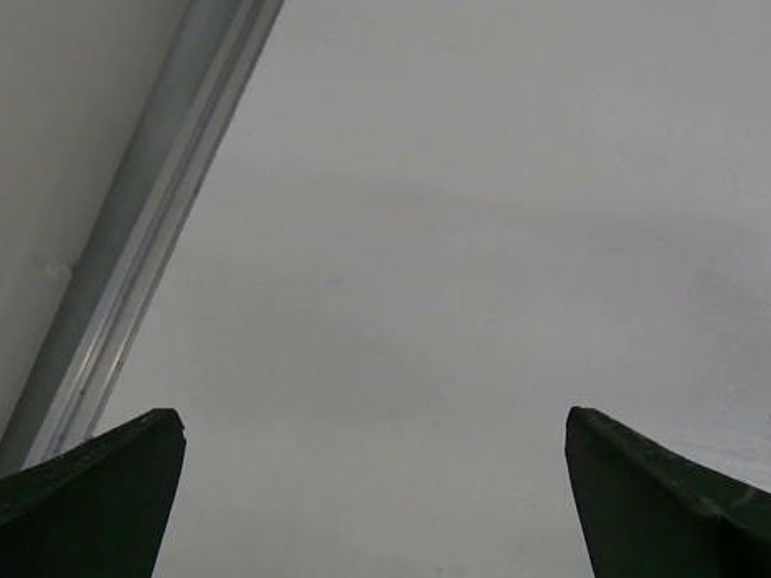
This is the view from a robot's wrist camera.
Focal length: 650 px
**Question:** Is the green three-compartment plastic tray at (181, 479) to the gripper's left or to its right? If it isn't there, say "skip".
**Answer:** skip

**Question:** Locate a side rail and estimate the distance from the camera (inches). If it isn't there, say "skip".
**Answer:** (140, 259), 16.4 in

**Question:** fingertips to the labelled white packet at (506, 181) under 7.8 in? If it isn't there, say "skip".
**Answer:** skip

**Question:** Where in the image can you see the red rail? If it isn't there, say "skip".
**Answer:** skip

